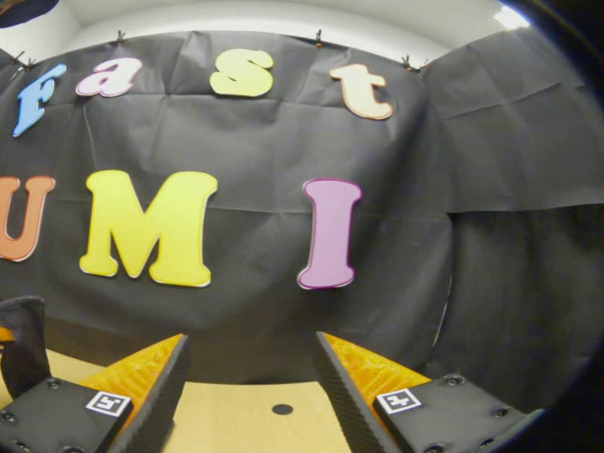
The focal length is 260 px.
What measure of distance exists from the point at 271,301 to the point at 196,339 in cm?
21.5

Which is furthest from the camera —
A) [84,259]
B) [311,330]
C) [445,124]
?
[445,124]

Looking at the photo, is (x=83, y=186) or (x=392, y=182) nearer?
(x=83, y=186)

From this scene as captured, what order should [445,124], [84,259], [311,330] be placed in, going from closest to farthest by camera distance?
[84,259]
[311,330]
[445,124]

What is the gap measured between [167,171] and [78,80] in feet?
1.940

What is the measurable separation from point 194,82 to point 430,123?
784 millimetres

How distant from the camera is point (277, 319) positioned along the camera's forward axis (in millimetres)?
587

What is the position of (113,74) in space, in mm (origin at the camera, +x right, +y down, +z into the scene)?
(-563, -579, 510)

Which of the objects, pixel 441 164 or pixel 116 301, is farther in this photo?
pixel 441 164

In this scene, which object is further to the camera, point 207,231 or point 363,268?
point 363,268

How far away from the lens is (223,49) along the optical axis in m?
0.620

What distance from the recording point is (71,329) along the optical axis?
1.344 ft

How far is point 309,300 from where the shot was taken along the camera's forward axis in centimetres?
61.6

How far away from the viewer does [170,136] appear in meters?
0.556

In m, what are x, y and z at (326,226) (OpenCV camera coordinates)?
(0.062, 0.000, 0.632)

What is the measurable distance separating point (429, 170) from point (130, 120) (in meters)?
0.912

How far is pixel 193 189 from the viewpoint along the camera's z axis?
1.823 ft

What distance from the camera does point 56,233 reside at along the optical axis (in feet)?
1.398

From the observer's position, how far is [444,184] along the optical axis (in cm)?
74.1

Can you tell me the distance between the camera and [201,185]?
564 mm

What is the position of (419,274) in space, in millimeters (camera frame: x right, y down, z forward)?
(372, 162, 721)

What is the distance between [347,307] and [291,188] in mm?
389

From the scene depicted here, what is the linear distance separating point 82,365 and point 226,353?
46.1 centimetres
